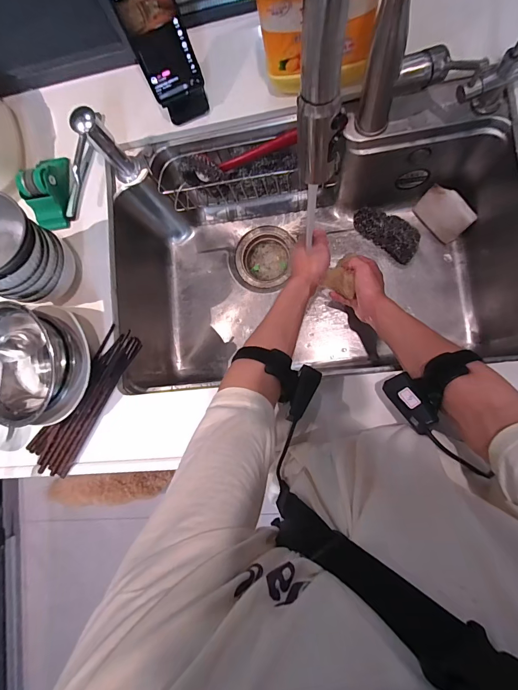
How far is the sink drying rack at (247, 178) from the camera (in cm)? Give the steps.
Edges: (158, 190), (297, 158)
Physical size ~ 25.7 cm
Apparent size = sqrt((297 - 158)**2 + (190 - 158)**2) = 143 px
Focal length ~ 350 px
Distance from the camera = focal length * physical size / apparent size = 350 * 25.7 / 143 = 62.9 cm
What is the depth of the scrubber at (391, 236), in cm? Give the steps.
Edges: (357, 210), (415, 253)
Physical size ~ 14.5 cm
Apparent size = sqrt((415 - 357)**2 + (253 - 210)**2) = 72 px
Distance from the camera = focal length * physical size / apparent size = 350 * 14.5 / 72 = 70.5 cm
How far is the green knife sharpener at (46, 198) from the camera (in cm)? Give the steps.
Edges: (52, 158), (52, 231)
Physical size ~ 11.9 cm
Apparent size = 231 - 158 = 73 px
Distance from the camera = focal length * physical size / apparent size = 350 * 11.9 / 73 = 57.1 cm
